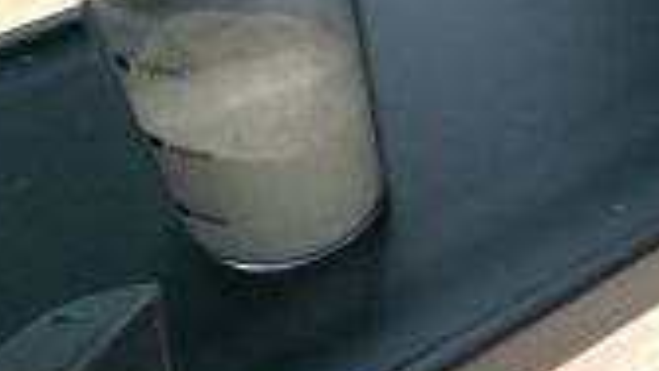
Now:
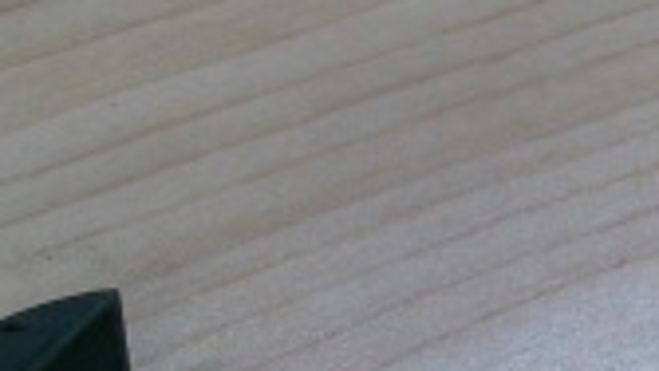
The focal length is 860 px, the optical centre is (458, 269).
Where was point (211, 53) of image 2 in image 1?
out of view
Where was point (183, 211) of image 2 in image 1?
out of view
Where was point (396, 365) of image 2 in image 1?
out of view
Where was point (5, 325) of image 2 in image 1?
on the gripper
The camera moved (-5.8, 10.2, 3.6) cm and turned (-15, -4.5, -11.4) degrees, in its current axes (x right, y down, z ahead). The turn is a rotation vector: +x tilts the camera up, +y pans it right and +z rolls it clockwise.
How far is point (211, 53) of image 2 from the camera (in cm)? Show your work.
Match in image 1: out of view, so can't triangulate
Depth by eye: about 12.7 cm
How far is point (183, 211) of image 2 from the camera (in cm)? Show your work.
Match in image 1: out of view, so can't triangulate
Depth by eye: about 11.6 cm
